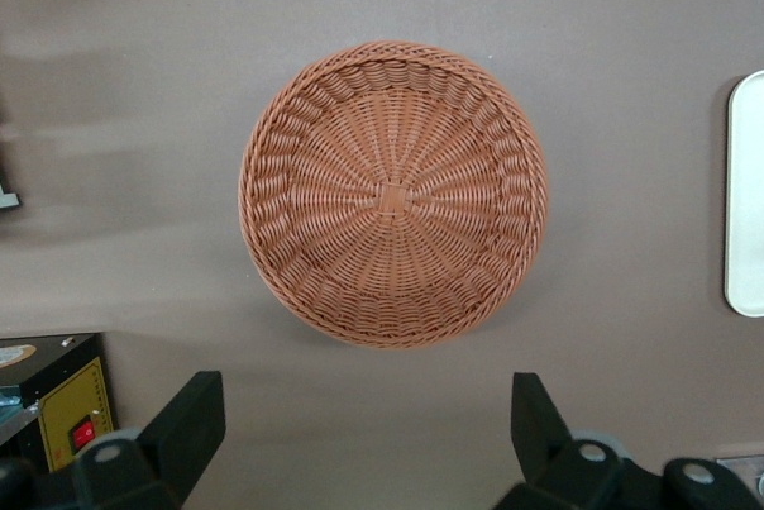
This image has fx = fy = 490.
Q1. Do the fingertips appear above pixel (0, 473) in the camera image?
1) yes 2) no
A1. 1

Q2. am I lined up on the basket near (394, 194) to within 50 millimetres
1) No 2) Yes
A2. 2

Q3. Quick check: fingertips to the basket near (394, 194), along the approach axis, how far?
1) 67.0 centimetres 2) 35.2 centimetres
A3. 2

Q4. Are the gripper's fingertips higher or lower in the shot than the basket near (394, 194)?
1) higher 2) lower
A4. 2

